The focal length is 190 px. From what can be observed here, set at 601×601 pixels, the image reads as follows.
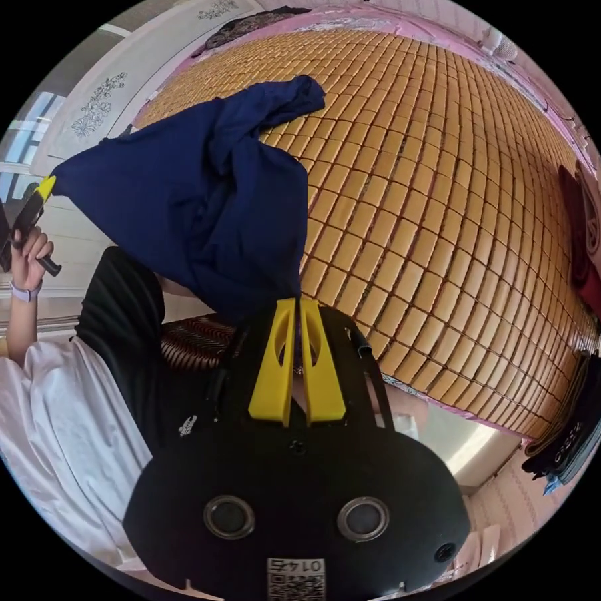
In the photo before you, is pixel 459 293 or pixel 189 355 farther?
pixel 189 355

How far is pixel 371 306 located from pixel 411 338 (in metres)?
0.055

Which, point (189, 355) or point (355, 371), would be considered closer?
point (355, 371)

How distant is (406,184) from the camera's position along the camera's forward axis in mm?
162

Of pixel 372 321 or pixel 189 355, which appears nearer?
pixel 372 321

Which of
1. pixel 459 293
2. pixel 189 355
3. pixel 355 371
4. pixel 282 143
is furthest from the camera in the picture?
pixel 189 355

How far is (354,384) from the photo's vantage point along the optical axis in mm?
67

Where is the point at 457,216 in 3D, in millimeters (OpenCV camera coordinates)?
(172, -91, 148)

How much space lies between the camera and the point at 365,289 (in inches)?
7.24

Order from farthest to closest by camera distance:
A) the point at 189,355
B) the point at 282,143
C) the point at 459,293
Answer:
the point at 189,355, the point at 282,143, the point at 459,293

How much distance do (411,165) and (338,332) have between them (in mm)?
214

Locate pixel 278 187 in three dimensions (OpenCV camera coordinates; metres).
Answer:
(-0.026, -0.135, 0.198)

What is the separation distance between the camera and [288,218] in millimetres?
199

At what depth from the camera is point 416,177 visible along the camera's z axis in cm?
15.8

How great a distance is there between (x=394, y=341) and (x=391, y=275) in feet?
0.223

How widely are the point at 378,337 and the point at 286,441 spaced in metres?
0.161

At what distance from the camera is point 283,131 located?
205 mm

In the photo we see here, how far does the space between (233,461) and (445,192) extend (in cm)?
26.9

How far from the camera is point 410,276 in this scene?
0.169 metres

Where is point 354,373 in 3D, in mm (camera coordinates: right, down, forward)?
(22, 30, 71)

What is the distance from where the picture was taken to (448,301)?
0.158 meters

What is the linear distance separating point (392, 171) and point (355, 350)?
205 millimetres

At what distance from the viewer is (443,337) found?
16.1cm
